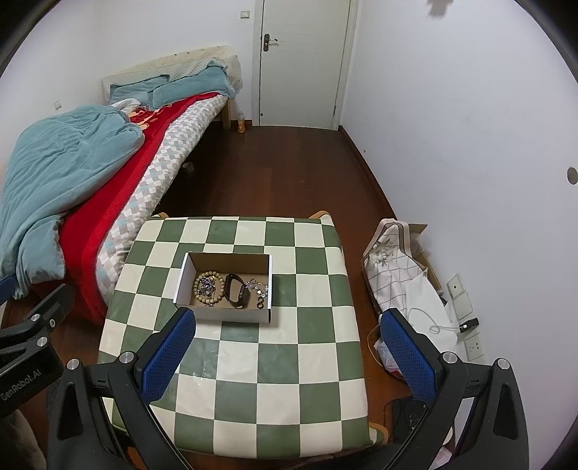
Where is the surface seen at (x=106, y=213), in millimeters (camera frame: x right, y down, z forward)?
(-568, -100, 521)

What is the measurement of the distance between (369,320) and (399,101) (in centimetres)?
125.3

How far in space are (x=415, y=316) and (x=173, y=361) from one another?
0.803 m

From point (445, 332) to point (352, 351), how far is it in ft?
1.574

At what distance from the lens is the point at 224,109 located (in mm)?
1893

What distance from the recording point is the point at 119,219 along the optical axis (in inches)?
21.33

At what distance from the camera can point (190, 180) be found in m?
1.441

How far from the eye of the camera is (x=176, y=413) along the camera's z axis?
28.3 cm

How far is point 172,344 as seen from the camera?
0.083 meters

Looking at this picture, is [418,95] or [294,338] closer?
[294,338]

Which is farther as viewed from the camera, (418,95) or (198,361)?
(418,95)

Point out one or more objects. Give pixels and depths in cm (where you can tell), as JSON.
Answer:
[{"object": "black band", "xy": [237, 290]}, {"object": "silvery chain", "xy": [258, 291]}, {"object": "white door", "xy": [303, 62], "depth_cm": 158.9}, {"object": "wooden bead bracelet", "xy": [208, 287]}, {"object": "small open cardboard box", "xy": [226, 313], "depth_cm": 38.6}, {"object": "green-and-white checkered table", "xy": [289, 362], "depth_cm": 37.7}]

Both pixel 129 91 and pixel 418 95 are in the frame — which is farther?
pixel 129 91

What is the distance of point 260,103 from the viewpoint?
1.938 meters

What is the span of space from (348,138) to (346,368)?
2.117 metres

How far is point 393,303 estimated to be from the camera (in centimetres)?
73.9

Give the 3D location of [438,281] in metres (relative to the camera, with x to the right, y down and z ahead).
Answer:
(0.651, 0.153, 0.792)

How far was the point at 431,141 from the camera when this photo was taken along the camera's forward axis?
2.670 ft
